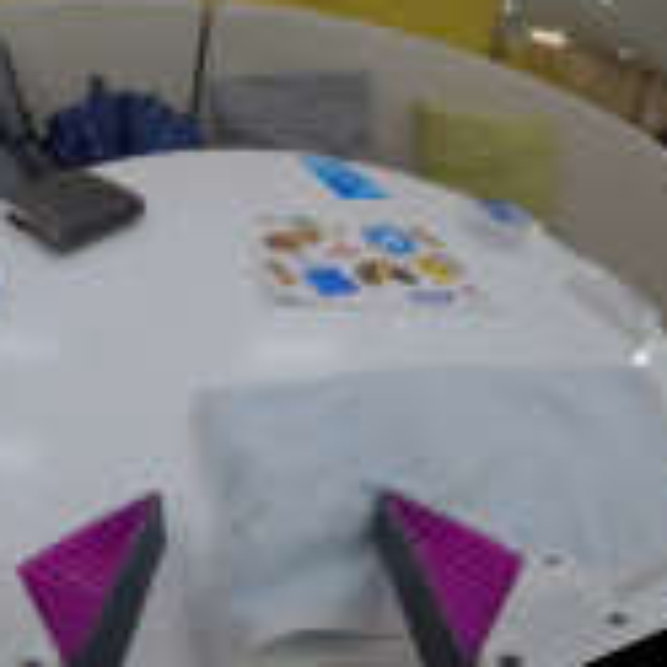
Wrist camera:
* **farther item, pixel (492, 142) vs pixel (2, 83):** Pixel (492, 142).
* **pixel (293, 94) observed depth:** 102.2 cm.
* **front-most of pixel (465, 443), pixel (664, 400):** Pixel (465, 443).
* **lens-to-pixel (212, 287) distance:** 34.0 cm.
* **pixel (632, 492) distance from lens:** 25.9 cm.
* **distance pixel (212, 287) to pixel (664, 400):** 43.6 cm.
